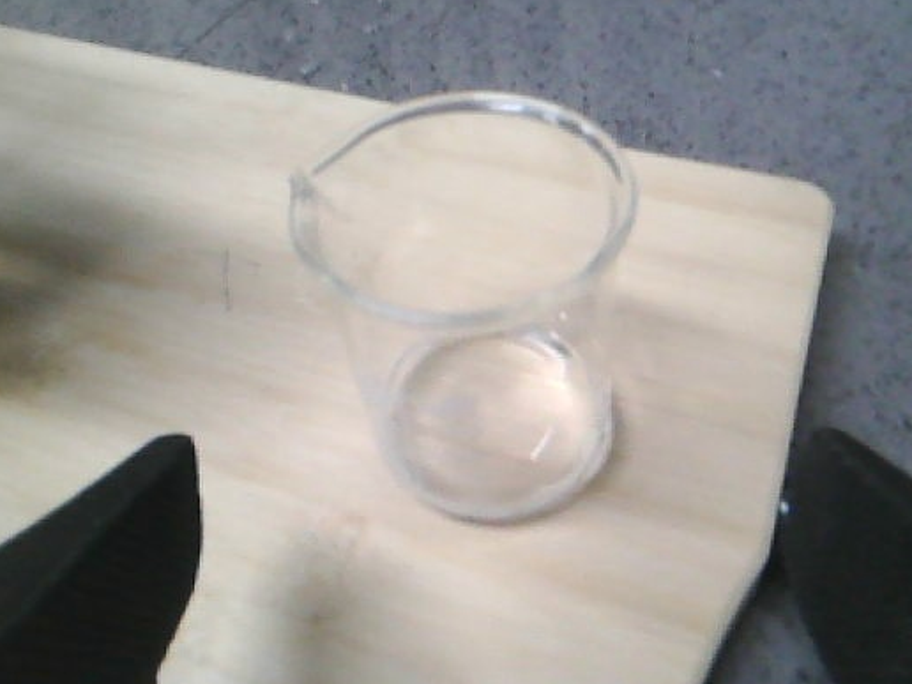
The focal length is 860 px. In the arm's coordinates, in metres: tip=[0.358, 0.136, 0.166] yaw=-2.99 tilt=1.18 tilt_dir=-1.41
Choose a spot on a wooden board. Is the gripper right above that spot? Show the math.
Wooden board: pixel (126, 301)
Going straight down, the gripper lands at: (521, 604)
Error right in the picture ~ -0.084 m
Error up in the picture ~ 0.072 m
Picture right, in the arm's axes = (cos(yaw), sin(yaw)) = (cos(-2.99), sin(-2.99)) = (-0.989, -0.151)
Picture up, in the arm's axes = (-sin(yaw), cos(yaw)) = (0.151, -0.989)
Move = error right * picture right + error up * picture up = -0.084 * (-0.989, -0.151) + 0.072 * (0.151, -0.989) = (0.094, -0.059) m
Target = tip + move = (0.358, 0.136) + (0.094, -0.059) = (0.452, 0.077) m
Distance to move = sqrt(0.094**2 + (-0.059)**2) = 0.111 m
Lined up (within 0.02 m)? 0.111 >= 0.02, so no
